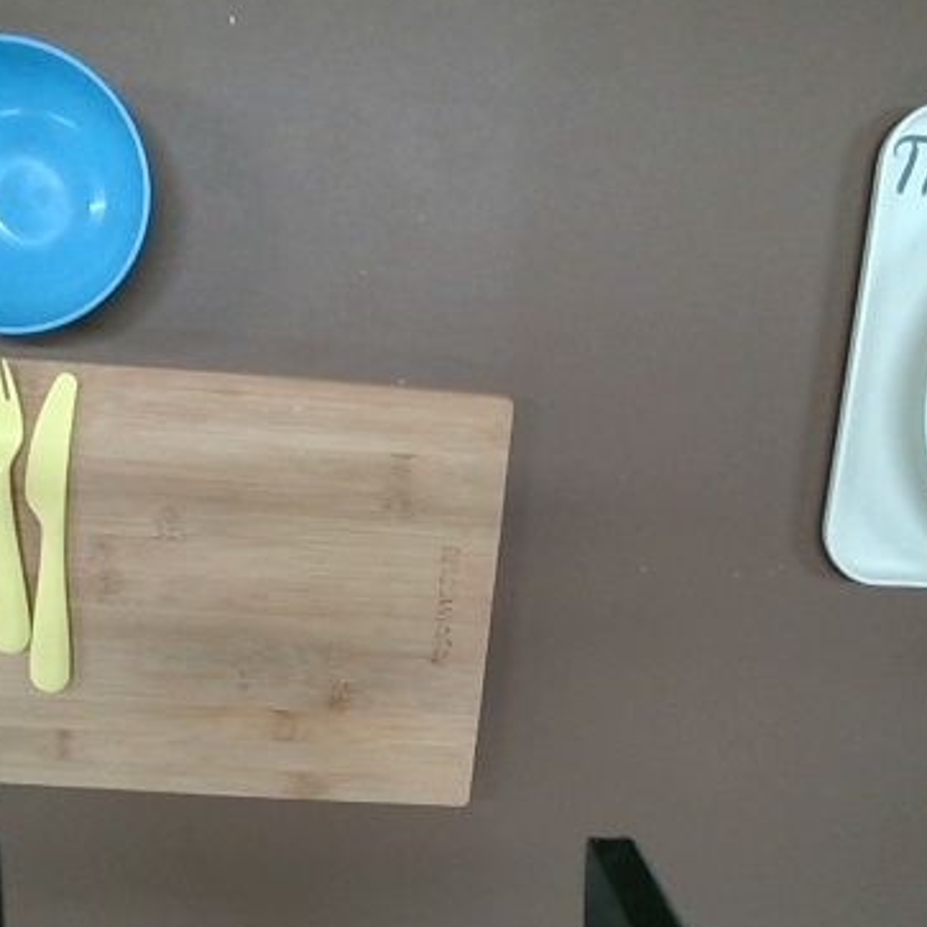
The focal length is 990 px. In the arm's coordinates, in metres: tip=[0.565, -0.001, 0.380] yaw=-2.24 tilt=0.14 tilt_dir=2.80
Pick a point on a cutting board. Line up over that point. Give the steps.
Cutting board: at (284, 537)
Going straight down, the gripper lands at: (307, 451)
Offset right in the image ≈ -0.014 m
Offset up in the image ≈ -0.047 m
Image right, in the arm's axes = (cos(yaw), sin(yaw)) = (cos(-2.24), sin(-2.24)) = (-0.620, -0.784)
Image up, in the arm's axes = (-sin(yaw), cos(yaw)) = (0.784, -0.620)
Move = offset right × image right + offset up × image up = -0.014 × (-0.620, -0.784) + (-0.047) × (0.784, -0.620) = (-0.028, 0.040) m
Goal = tip + move = (0.565, -0.001) + (-0.028, 0.040) = (0.537, 0.039) m
Length of the move = √((-0.028)² + 0.040²) = 0.049 m
Already lined up (within 0.02 m)? 0.049 ≥ 0.02, so no
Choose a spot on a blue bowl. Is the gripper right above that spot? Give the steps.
Blue bowl: at (1, 157)
Going straight down, the gripper lands at: (307, 451)
Offset right in the image ≈ -0.149 m
Offset up in the image ≈ 0.153 m
Image right, in the arm's axes = (cos(yaw), sin(yaw)) = (cos(-2.24), sin(-2.24)) = (-0.620, -0.784)
Image up, in the arm's axes = (-sin(yaw), cos(yaw)) = (0.784, -0.620)
Move = offset right × image right + offset up × image up = -0.149 × (-0.620, -0.784) + 0.153 × (0.784, -0.620) = (0.212, 0.022) m
Goal = tip + move = (0.565, -0.001) + (0.212, 0.022) = (0.777, 0.021) m
Length of the move = √(0.212² + 0.022²) = 0.213 m
Lined up (within 0.02 m)? 0.213 ≥ 0.02, so no
